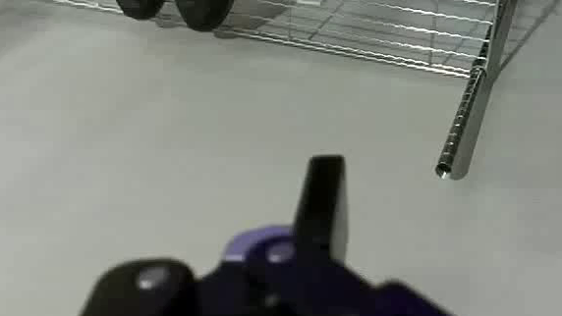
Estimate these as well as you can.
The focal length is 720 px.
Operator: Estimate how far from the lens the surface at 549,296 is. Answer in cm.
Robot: Somewhere near 72.6 centimetres.
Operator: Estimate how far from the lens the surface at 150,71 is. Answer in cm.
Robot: Somewhere near 116.9 centimetres.
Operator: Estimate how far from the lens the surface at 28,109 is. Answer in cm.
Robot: Somewhere near 107.0 centimetres.
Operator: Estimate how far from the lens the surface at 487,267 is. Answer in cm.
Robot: Somewhere near 76.7 centimetres.
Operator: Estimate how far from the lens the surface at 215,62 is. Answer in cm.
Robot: Somewhere near 119.3 centimetres.
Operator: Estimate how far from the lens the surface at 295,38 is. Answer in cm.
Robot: Somewhere near 125.8 centimetres.
